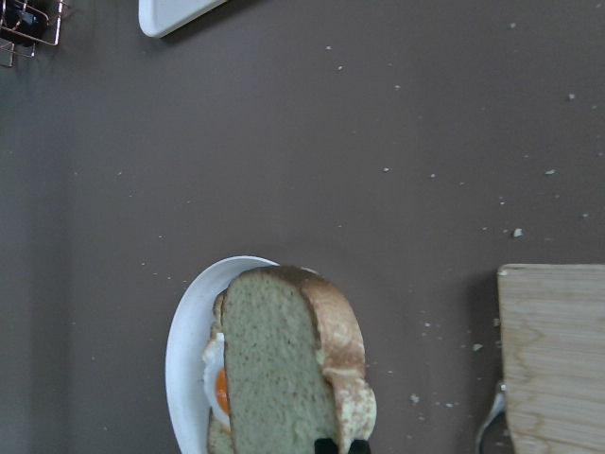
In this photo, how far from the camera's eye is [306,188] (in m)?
0.33

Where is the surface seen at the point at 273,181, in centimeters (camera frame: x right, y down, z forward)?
(-2.4, -3.6, 35.4)

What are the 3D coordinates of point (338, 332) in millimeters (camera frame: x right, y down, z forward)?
(15, 45, 184)

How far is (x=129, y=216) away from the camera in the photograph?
1.579 feet

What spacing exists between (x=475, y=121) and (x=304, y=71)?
0.14m

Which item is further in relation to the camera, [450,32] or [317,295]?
[450,32]

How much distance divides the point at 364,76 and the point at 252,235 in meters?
0.15

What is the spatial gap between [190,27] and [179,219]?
0.626 feet

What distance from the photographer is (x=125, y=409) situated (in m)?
0.47

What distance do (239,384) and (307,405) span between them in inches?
2.40

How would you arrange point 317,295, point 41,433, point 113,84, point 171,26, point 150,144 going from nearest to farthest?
point 317,295
point 171,26
point 150,144
point 113,84
point 41,433

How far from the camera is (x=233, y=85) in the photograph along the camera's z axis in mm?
389

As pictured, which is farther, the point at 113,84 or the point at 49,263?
the point at 49,263

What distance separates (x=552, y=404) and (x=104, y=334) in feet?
1.50

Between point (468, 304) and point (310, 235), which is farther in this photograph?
point (310, 235)

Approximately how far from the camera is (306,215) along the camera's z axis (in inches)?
13.06

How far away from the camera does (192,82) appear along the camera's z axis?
42.6 centimetres

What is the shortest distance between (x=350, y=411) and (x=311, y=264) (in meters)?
0.17

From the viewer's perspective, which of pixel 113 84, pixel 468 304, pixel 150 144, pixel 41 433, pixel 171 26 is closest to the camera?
pixel 468 304

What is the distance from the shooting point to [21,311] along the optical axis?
2.137 feet

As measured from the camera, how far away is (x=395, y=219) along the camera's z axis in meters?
0.29

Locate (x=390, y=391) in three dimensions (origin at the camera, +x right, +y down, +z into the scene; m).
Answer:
(0.056, 0.106, 0.281)

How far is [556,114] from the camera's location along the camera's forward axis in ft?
0.76
